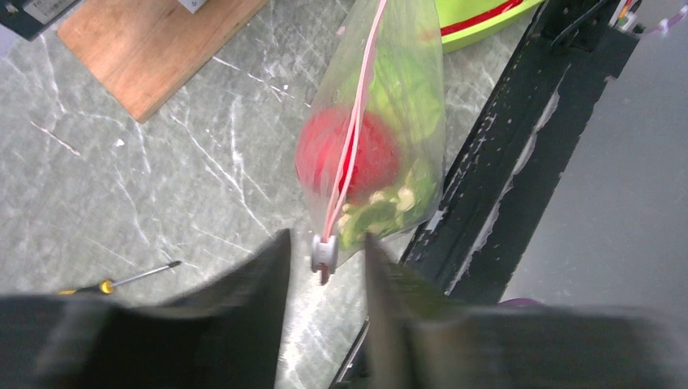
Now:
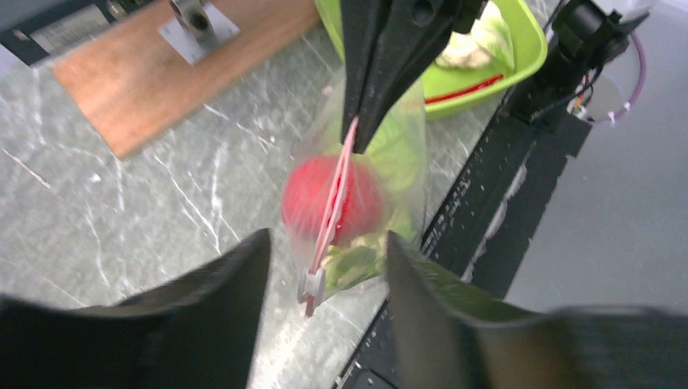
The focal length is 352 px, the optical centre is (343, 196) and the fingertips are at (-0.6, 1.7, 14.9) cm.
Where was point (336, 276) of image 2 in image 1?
[354, 234]
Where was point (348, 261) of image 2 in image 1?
[366, 218]
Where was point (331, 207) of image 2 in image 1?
[343, 167]
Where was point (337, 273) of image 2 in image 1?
[355, 231]
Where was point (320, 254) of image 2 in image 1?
[332, 220]
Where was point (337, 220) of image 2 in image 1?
[349, 180]
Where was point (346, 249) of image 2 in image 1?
[363, 206]
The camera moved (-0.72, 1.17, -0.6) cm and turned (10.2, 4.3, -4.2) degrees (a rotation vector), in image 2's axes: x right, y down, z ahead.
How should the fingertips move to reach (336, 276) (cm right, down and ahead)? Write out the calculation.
Match in image 1: (354, 234)
Lens distortion: small
Without the rotation = (354, 234) rotated by (-10.2, -4.3, 4.2) degrees = (322, 299)
Disparity in y = 299 - 276 = 23 px
Pixels from centre = 299 - 196 = 103 px
Depth = (focal length × move down - pixels from centre × move ahead) / disparity = (352 × 1.17 - 103 × (-0.6)) / 23 = (411.84 - (-61.8)) / 23 = 473.64 / 23 = 20.6 cm
Right of the camera = (x - centre x) × depth / focal length = (336 - 343) × 20.6 / 352 = -0.4 cm
Down from the camera = (y - centre y) × depth / focal length = (276 - 196) × 20.6 / 352 = 4.7 cm
Offset = (right, down, depth) - fingertips = (-0.4, 4.7, 20.6) - (-0.6, 1.7, 14.9) = (0.2, 3.0, 5.7) cm
Between the fingers? no
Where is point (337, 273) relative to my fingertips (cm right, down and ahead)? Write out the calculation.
Match in image 1: (355, 231)
Lens distortion: small
Without the rotation = (355, 231) rotated by (-10.2, -4.3, 4.2) degrees = (323, 296)
Disparity in y = 296 - 273 = 23 px
Pixels from centre = 296 - 196 = 100 px
Depth = (focal length × move down - pixels from centre × move ahead) / disparity = (352 × 1.17 - 100 × (-0.6)) / 23 = (411.84 - (-60)) / 23 = 471.84 / 23 = 20.5 cm
Right of the camera = (x - centre x) × depth / focal length = (337 - 343) × 20.5 / 352 = -0.3 cm
Down from the camera = (y - centre y) × depth / focal length = (273 - 196) × 20.5 / 352 = 4.5 cm
Offset = (right, down, depth) - fingertips = (-0.3, 4.5, 20.5) - (-0.6, 1.7, 14.9) = (0.3, 2.8, 5.6) cm
Between the fingers? no
